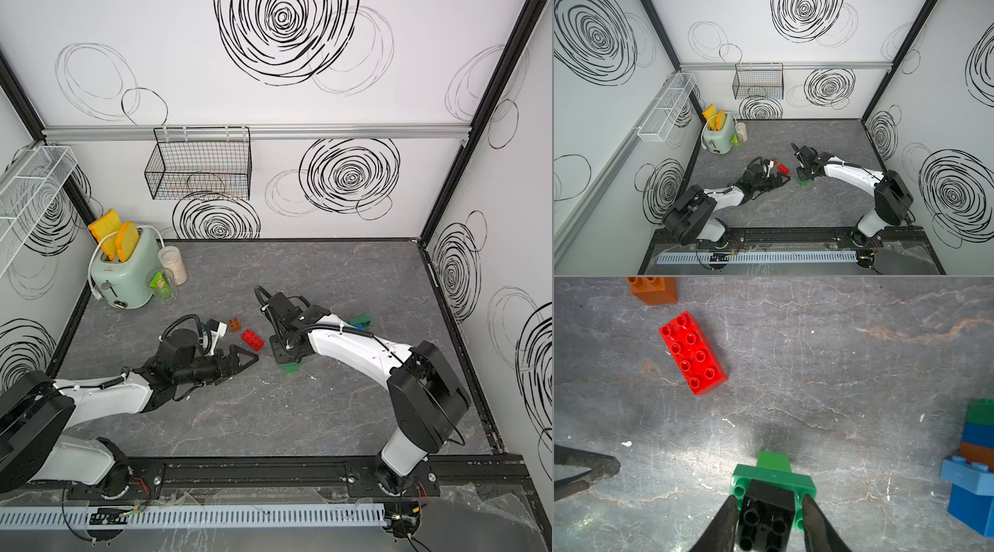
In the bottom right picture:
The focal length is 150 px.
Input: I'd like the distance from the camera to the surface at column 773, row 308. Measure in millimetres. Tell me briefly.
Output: 155 mm or so.
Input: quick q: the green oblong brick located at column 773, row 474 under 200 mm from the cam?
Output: Yes
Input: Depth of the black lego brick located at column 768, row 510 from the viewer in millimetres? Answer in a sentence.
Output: I'd estimate 90 mm.
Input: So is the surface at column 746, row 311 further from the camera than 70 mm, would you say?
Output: Yes
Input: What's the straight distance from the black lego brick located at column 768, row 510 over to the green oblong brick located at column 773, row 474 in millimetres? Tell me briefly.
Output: roughly 29 mm
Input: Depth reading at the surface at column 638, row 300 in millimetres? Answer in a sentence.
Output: That's 156 mm.
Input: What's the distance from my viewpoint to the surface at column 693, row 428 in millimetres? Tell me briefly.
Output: 168 mm, roughly.
